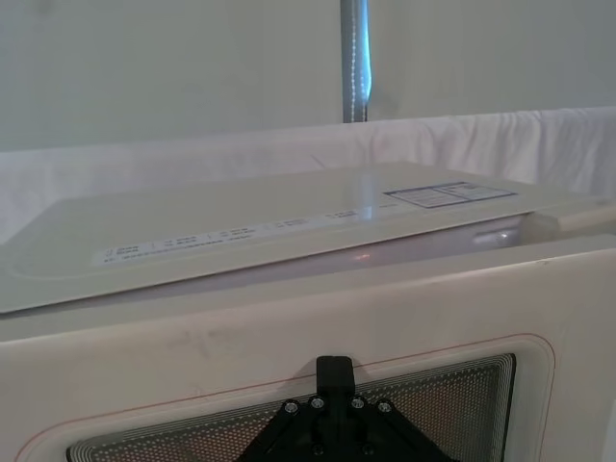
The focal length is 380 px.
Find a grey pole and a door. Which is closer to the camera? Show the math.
Grey pole: at (355, 58), depth ≈ 77.7 cm
Door: at (290, 318), depth ≈ 16.9 cm
Compare the depths: 16.9 < 77.7
Answer: door
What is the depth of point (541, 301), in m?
0.189
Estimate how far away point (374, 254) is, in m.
0.220
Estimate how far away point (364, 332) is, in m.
0.176
